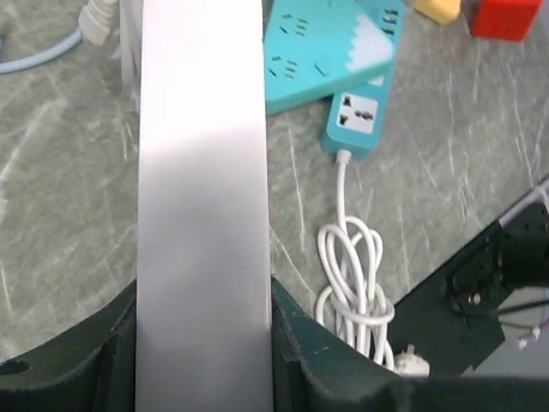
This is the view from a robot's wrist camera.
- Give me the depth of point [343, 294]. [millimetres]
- Approximately 434 millimetres
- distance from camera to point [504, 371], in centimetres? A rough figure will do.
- Approximately 58 centimetres
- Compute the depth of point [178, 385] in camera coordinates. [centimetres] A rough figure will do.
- Approximately 10 centimetres
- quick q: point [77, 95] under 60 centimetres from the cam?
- Yes
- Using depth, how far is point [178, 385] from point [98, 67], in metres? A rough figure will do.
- Approximately 0.32 metres
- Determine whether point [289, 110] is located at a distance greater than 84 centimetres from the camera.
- No
